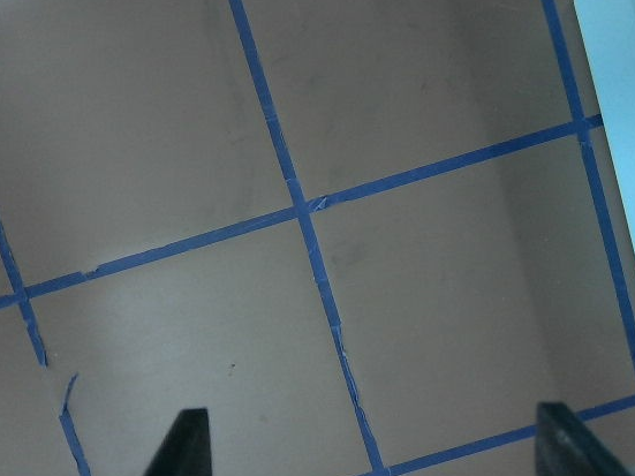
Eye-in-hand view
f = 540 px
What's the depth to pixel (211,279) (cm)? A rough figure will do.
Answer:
I'd say 45 centimeters.
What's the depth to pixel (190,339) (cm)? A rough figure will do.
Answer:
I'd say 46 centimeters.
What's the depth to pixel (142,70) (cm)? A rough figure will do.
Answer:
I'd say 43 centimeters.
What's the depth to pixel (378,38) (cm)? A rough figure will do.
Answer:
I'd say 42 centimeters.
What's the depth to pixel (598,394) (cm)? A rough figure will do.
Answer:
I'd say 46 centimeters.
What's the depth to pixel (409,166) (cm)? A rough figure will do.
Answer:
I'd say 44 centimeters.
